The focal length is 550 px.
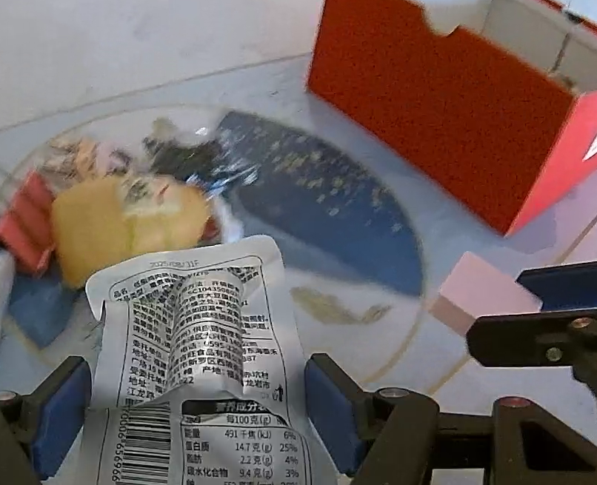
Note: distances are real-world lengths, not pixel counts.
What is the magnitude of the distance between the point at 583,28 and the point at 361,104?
291mm

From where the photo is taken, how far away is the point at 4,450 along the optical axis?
0.075m

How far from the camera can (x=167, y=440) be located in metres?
0.132

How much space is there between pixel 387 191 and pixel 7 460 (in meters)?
0.320

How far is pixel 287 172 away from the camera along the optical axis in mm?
357

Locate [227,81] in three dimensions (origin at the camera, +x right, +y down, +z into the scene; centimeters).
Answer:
(-5.5, -13.0, 43.3)

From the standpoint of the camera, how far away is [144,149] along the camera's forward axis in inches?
13.46

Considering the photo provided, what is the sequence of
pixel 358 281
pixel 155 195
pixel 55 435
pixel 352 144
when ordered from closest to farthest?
pixel 55 435 < pixel 155 195 < pixel 358 281 < pixel 352 144

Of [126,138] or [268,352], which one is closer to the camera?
[268,352]

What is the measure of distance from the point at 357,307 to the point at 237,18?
37.9cm

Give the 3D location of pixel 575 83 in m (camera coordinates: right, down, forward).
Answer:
(0.303, -0.165, 0.526)

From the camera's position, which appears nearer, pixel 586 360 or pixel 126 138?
pixel 586 360

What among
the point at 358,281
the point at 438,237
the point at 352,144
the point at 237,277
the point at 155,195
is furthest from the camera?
the point at 352,144

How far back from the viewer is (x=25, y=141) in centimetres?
32.5

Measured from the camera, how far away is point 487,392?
26.1 centimetres

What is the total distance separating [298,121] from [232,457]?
314mm

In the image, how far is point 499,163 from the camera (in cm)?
34.0

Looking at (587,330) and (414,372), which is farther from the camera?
(414,372)

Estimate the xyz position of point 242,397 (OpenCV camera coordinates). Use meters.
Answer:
(-0.014, 0.041, 0.142)

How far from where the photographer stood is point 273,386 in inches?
5.81

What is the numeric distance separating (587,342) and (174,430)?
12.5cm

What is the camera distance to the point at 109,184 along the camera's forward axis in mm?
235

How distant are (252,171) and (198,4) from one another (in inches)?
11.87
